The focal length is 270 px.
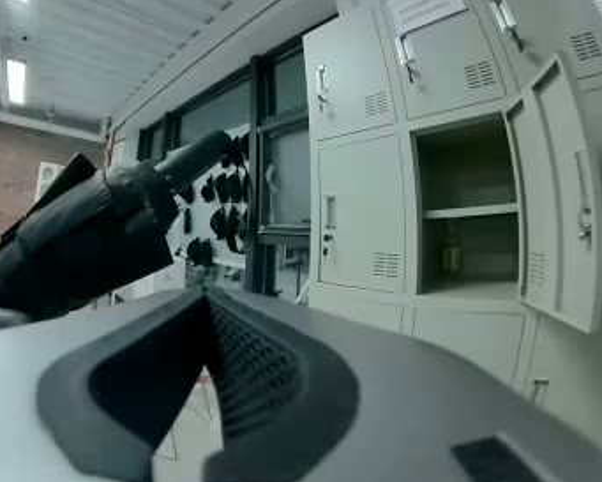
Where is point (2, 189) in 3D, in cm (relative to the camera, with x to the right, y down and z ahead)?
(-413.5, -40.7, 223.6)

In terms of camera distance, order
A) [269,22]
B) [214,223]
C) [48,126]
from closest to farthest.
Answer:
[269,22], [214,223], [48,126]

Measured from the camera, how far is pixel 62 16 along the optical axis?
1095 millimetres

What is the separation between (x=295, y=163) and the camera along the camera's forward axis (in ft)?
6.08

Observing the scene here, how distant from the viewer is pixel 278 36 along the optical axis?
170.3cm

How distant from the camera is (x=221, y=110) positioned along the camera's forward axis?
235.8cm

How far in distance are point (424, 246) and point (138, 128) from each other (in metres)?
4.03

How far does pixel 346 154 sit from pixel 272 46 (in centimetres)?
171.0

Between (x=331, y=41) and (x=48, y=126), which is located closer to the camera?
(x=331, y=41)

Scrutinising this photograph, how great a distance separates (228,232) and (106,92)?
104.42 inches

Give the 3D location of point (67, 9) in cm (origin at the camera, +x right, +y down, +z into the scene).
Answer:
(-181.1, -182.5, 104.9)

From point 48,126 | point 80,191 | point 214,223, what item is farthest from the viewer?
point 48,126

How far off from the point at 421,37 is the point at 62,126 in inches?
183.18

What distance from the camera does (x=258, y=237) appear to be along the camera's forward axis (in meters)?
1.97

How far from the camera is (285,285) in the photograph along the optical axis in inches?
80.92

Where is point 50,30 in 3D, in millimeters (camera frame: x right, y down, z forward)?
(-2195, -1821, 1177)

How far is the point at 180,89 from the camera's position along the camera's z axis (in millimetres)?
2341

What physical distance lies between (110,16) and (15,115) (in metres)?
2.67

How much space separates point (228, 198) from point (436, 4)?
1.94 meters

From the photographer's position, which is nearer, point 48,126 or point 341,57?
point 341,57

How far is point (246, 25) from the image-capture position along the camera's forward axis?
1595mm

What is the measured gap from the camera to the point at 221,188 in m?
2.23

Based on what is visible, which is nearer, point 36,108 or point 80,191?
point 80,191
